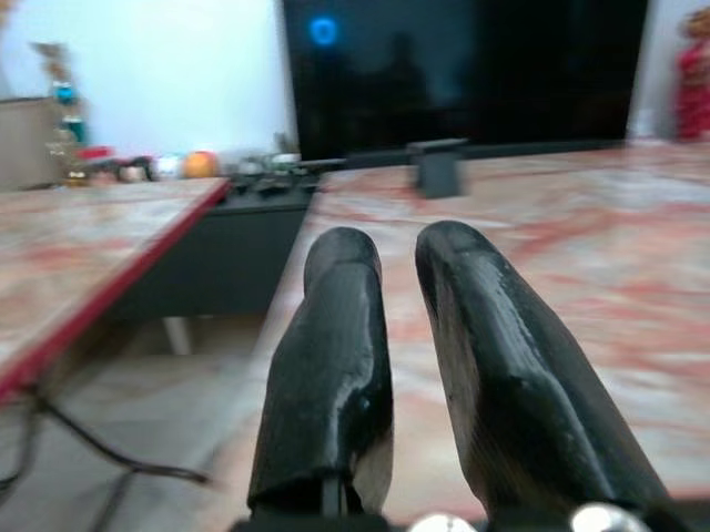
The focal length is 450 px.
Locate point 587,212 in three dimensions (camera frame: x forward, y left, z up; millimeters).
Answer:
(543, -292, 60)

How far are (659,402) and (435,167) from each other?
0.460 metres

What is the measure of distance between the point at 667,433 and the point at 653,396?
0.098 feet

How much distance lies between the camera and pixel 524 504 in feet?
0.222

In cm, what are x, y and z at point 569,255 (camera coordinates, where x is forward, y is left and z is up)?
(43.4, -21.6, 0.5)

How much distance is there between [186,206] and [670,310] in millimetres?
677

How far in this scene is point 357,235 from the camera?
101mm

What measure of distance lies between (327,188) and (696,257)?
520 millimetres

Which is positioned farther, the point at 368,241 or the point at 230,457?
the point at 230,457

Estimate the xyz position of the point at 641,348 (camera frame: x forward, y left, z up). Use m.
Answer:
(0.293, -0.195, -0.059)

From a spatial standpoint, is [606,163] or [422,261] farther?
[606,163]

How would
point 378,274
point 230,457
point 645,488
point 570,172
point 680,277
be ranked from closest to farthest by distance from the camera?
1. point 645,488
2. point 378,274
3. point 230,457
4. point 680,277
5. point 570,172

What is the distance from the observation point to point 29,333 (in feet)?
1.259

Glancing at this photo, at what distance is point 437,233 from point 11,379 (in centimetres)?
40.0

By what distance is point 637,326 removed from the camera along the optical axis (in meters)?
0.317

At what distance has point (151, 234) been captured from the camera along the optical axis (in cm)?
60.7

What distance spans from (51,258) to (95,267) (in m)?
0.085

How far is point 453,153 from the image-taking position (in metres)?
0.651

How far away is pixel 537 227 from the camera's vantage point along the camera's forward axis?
50.7 centimetres

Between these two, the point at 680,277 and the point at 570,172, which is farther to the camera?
the point at 570,172

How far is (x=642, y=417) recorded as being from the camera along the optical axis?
23.8 centimetres

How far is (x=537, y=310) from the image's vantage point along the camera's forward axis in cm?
7.0

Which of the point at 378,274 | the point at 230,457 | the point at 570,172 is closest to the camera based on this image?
the point at 378,274
